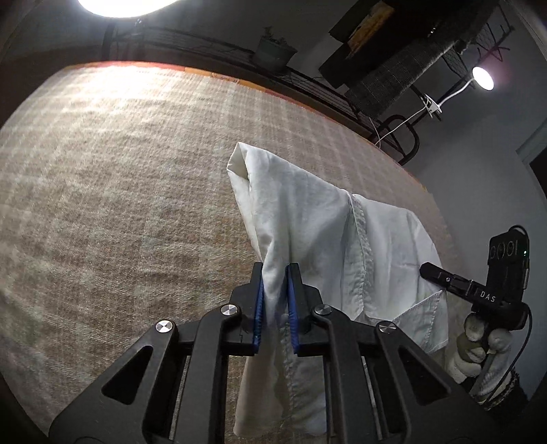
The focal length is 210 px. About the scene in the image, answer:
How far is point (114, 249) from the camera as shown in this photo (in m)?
0.113

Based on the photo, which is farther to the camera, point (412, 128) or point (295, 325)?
point (412, 128)

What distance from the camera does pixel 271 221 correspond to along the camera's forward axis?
13.0cm

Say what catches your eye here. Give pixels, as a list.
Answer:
- white shirt [317,225]

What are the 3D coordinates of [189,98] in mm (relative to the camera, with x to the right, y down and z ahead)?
(-103, -147, 213)

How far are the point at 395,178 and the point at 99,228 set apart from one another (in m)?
0.478

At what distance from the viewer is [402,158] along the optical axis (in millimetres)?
885

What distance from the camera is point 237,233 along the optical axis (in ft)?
0.537

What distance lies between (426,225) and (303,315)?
456 millimetres

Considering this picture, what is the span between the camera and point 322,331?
0.070 meters

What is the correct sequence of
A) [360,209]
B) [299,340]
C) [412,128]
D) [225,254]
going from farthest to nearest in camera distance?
[412,128] → [360,209] → [225,254] → [299,340]

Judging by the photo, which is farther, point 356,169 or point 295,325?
point 356,169

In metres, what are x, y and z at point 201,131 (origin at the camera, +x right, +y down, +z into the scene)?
(-0.074, -0.089, 0.195)

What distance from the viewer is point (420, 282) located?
0.190 metres

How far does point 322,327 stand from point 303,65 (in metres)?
1.181

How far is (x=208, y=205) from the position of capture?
0.530ft

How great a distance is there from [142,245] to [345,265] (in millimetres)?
160

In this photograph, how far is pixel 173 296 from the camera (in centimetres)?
12.1
